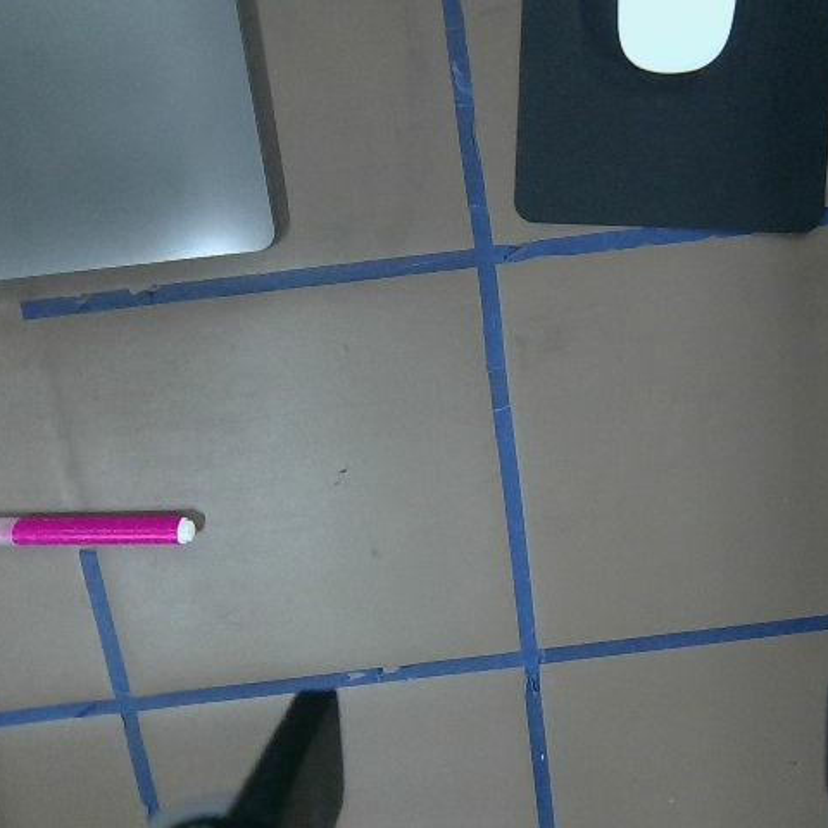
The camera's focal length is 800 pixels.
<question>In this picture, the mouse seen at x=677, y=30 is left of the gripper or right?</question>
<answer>right</answer>
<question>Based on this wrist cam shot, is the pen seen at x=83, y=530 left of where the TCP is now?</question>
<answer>yes</answer>
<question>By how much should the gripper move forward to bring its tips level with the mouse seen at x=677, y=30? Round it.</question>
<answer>26 cm</answer>
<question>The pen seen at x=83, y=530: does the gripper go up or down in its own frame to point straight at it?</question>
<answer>down</answer>
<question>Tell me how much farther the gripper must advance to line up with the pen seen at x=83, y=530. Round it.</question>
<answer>28 cm</answer>
